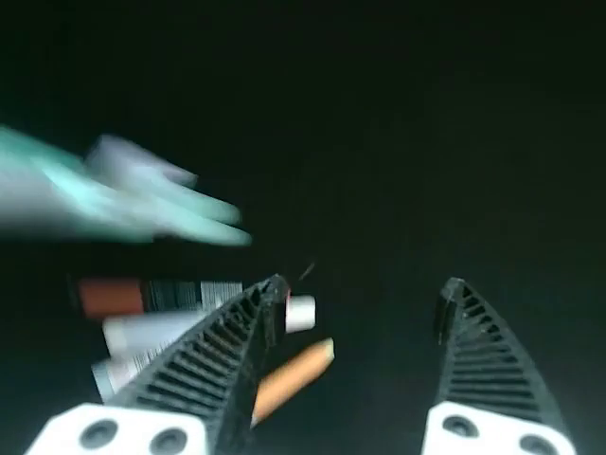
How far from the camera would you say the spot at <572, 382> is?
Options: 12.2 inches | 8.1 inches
12.2 inches
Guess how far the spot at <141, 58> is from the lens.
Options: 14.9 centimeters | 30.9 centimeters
30.9 centimeters
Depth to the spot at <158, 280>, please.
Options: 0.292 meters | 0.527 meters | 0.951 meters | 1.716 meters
0.292 meters
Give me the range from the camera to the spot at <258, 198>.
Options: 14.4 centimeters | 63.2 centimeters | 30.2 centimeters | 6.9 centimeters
30.2 centimeters
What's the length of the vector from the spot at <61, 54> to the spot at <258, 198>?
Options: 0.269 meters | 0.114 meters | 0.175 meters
0.175 meters
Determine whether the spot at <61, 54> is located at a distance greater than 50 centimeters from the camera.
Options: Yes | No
No
